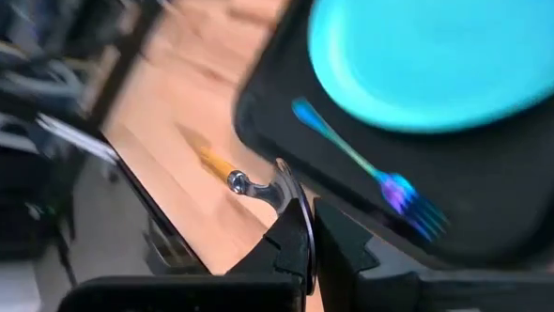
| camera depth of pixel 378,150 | 29.8 centimetres |
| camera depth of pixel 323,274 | 8.4 centimetres |
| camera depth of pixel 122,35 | 65.3 centimetres |
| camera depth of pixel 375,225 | 27.9 centimetres |
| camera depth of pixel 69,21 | 86.0 centimetres |
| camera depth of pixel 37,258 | 280.9 centimetres |
